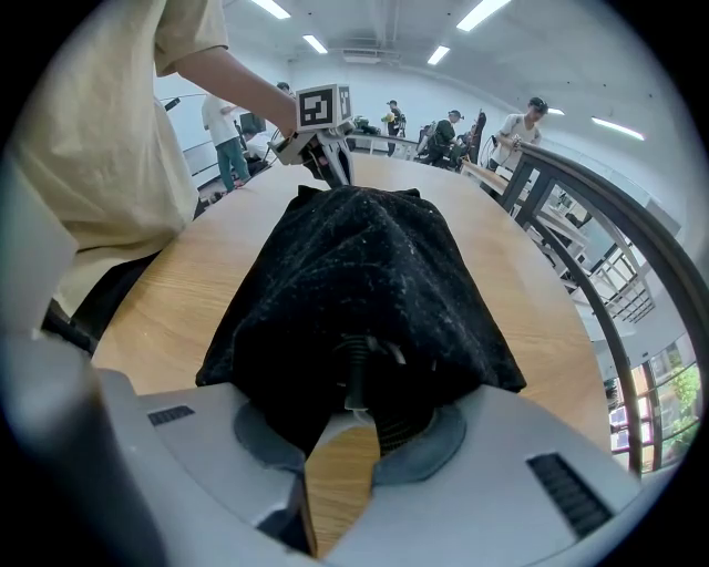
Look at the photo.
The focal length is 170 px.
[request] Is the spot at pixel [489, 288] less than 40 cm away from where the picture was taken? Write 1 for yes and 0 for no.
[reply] 1
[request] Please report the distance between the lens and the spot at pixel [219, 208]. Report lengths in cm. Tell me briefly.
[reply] Estimated at 28.2 cm.
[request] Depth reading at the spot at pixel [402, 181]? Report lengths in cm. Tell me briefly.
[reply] Around 43.6 cm.
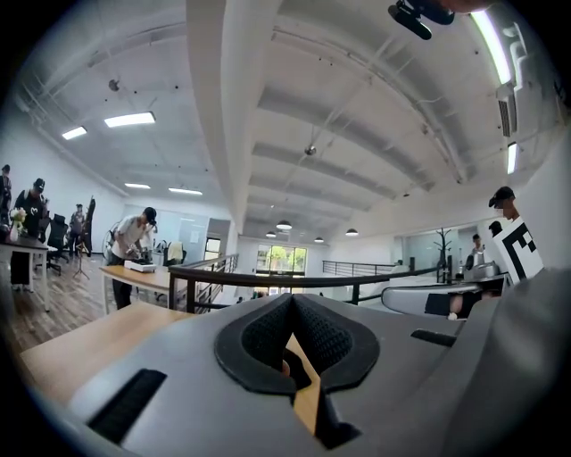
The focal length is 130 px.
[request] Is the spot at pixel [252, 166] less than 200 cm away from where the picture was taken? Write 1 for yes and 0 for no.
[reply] 0
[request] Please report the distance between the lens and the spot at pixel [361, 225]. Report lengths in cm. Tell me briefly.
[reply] Estimated at 583.4 cm.
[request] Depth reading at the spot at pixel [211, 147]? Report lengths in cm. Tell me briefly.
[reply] Around 114.3 cm.
